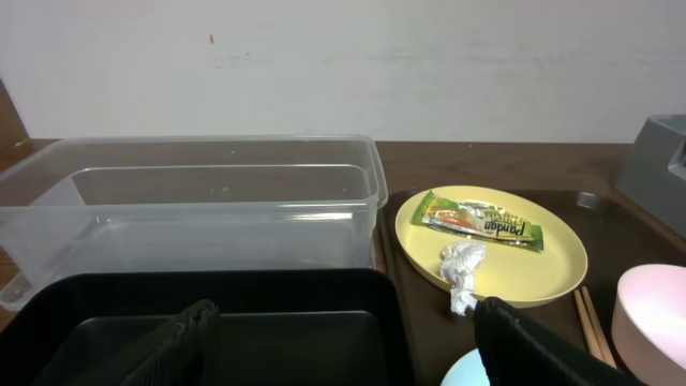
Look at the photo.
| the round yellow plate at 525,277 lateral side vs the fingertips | right |
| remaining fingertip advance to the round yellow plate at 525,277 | 19.1 cm |
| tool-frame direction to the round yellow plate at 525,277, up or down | down |
